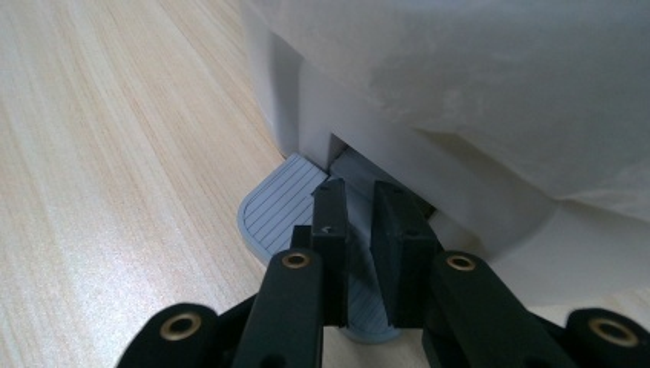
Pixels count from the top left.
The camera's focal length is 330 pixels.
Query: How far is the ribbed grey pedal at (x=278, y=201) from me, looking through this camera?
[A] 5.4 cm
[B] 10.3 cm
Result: [B] 10.3 cm
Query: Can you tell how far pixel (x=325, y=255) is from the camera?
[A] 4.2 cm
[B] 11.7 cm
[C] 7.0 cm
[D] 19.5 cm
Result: [C] 7.0 cm
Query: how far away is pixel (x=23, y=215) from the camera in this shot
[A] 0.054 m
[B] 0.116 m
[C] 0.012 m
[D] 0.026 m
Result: [B] 0.116 m
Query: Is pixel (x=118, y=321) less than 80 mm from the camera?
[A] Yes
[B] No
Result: [B] No
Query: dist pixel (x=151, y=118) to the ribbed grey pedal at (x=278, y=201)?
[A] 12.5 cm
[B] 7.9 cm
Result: [B] 7.9 cm
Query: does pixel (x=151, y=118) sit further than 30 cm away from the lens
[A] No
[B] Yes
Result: [A] No
